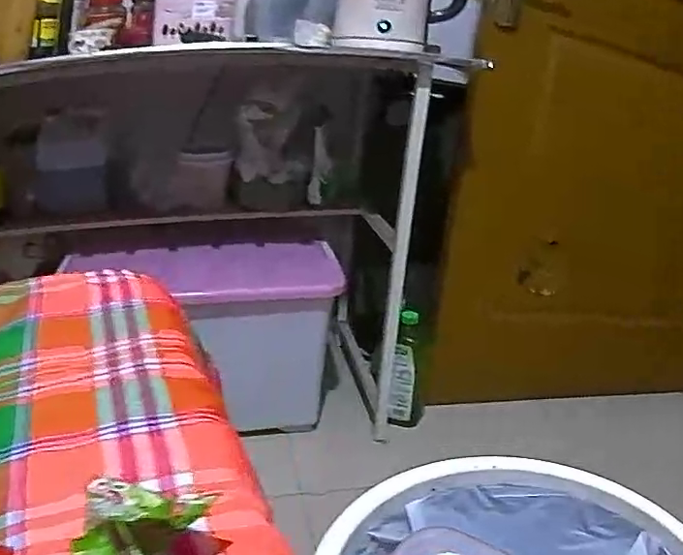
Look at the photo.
Estimate the true distance between the spot at (97, 54) and the spot at (147, 447). Answer: 68.4 cm or so.
Is the distance from the camera to the spot at (147, 447) smaller than the distance from the camera to the spot at (72, 15)? Answer: yep
Can you tell if the spot at (507, 284) is more than 80 cm away from the camera? Answer: yep
How much greater is the camera distance to the spot at (651, 408) than to the spot at (97, 54)? Answer: by 56.1 cm
Estimate how far the spot at (72, 15) lies from the spot at (651, 408) in the physical scene. Answer: About 163.5 cm.
The spot at (375, 437): less than 200 cm from camera? Answer: yep
Find the distance between the spot at (459, 381) and the spot at (507, 284). Answer: Roughly 23.5 cm.
